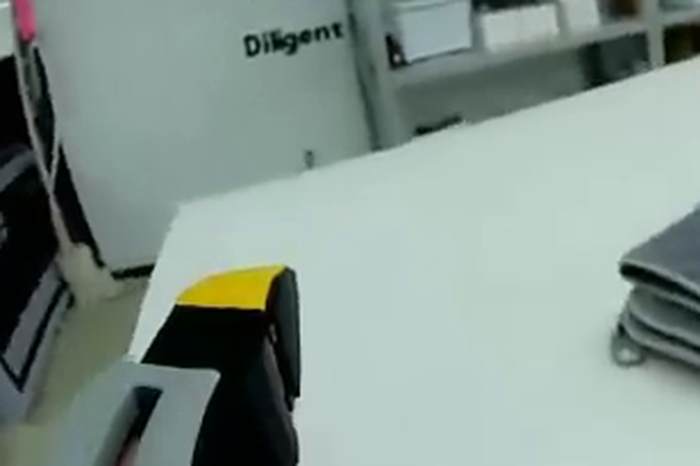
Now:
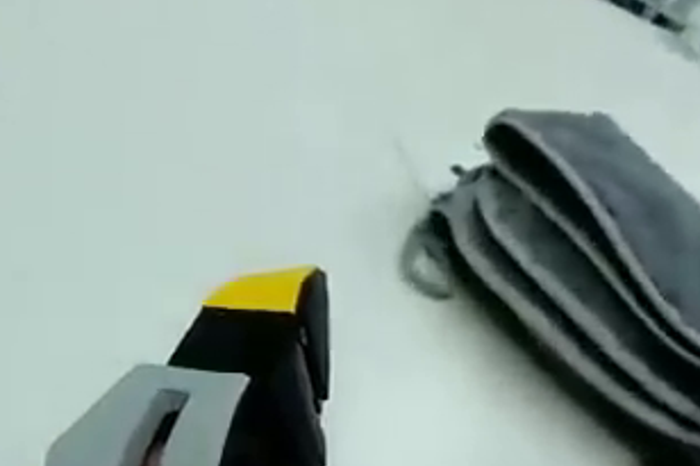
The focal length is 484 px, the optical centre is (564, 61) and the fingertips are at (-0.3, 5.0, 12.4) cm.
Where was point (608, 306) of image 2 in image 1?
out of view
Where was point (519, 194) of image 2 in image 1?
[646, 293]
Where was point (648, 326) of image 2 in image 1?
out of view
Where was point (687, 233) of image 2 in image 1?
out of view
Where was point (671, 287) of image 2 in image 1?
out of view
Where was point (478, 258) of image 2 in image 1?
[642, 336]
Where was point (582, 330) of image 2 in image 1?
out of view
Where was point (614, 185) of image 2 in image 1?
[697, 259]
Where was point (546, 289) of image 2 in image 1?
[679, 336]
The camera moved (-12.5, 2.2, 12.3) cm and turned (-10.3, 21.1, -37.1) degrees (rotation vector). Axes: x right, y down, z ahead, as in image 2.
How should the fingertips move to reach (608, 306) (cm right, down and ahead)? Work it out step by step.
Match in image 1: out of view, so can't triangulate
Depth ≈ 16.5 cm
Right of the camera ≈ 1.7 cm
Down from the camera ≈ 9.2 cm
From the fingertips = (right, down, depth) - fingertips = (1.7, 9.2, 16.5) - (-0.3, 5.0, 12.4) = (2.0, 4.2, 4.1) cm
Between the fingers? no
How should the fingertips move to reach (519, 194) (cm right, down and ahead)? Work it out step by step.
Match in image 1: (646, 293)
Lens distortion: large, but it has little effect on this depth
With the camera's turn undone = (646, 293) rotated by (10.3, -21.1, 37.1) degrees = (349, 154)
Disparity in x = 349 - 519 = -170 px
Pixels from centre = 349 - 564 = -215 px
Depth = (focal length × move right - pixels from centre × move ahead) / disparity = (484 × (-12.5) - (-215) × 12.3) / (-170) = (-6050 - (-2644.5)) / (-170) = -3405.5 / (-170) = 20.0 cm
Right of the camera ≈ -2.0 cm
Down from the camera ≈ 5.7 cm
From the fingertips = (right, down, depth) - fingertips = (-2.0, 5.7, 20.0) - (-0.3, 5.0, 12.4) = (-1.7, 0.7, 7.6) cm
Between the fingers? no
